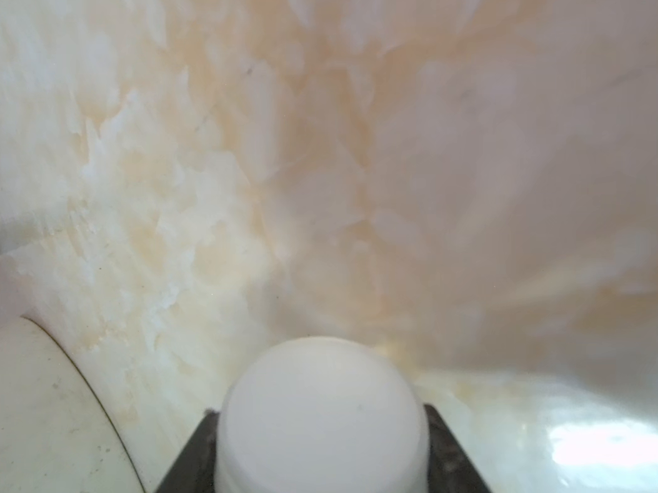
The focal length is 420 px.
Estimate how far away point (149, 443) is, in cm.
25.3
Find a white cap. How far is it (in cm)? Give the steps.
Location: (321, 442)
Opposite edges: (217, 460), (427, 460)
Span in pixels = 427 - 217 = 210 px
Real span: about 3.6 cm
Depth = focal length * real span / span in pixels = 420 * 3.6 / 210 = 7.2 cm
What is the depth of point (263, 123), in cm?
11.6
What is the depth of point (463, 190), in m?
0.088
